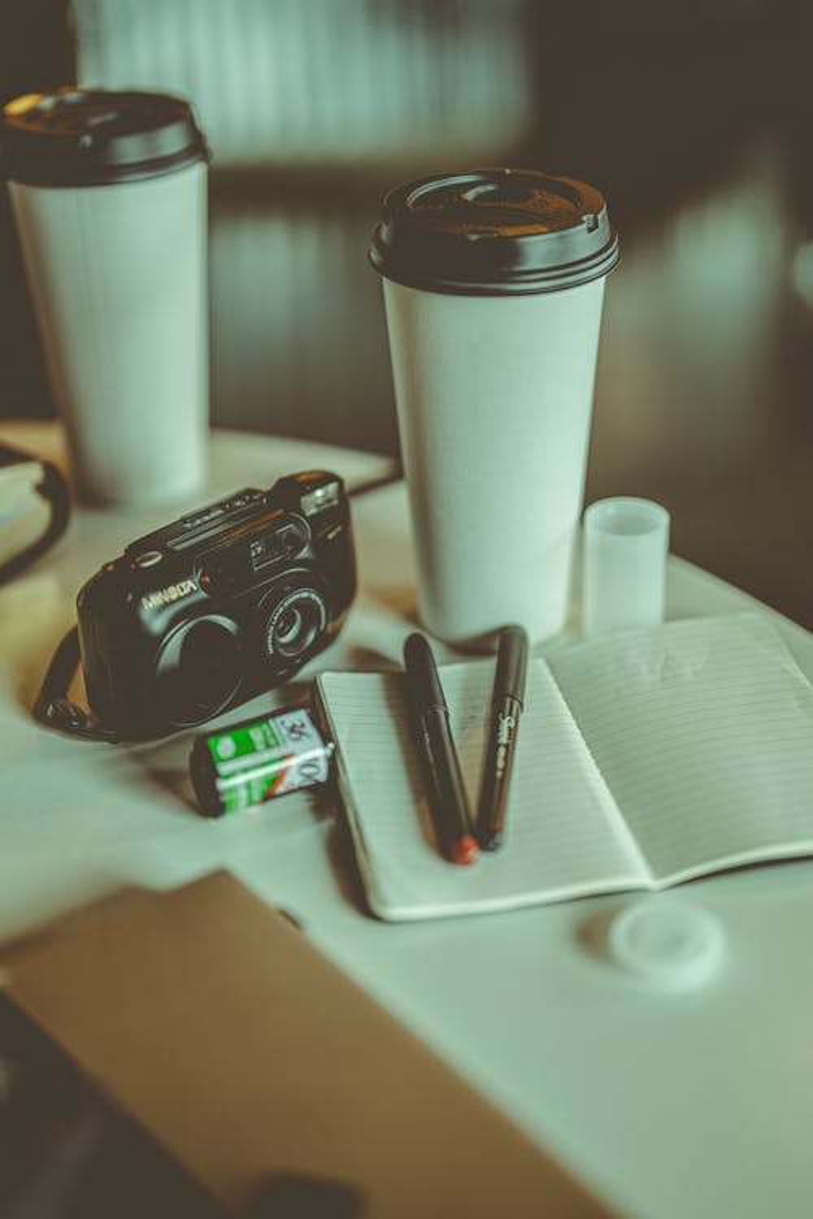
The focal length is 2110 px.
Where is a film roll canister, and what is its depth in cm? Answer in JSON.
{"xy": [257, 761], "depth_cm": 71.7}
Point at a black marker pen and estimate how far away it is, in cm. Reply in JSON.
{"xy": [439, 753], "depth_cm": 72.2}
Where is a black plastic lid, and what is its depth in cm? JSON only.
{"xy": [493, 234], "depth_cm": 72.8}
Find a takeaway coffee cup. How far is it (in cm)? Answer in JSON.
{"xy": [493, 387], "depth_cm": 75.5}
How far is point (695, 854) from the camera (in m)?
0.689
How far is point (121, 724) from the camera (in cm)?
74.7
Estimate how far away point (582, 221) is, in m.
0.738
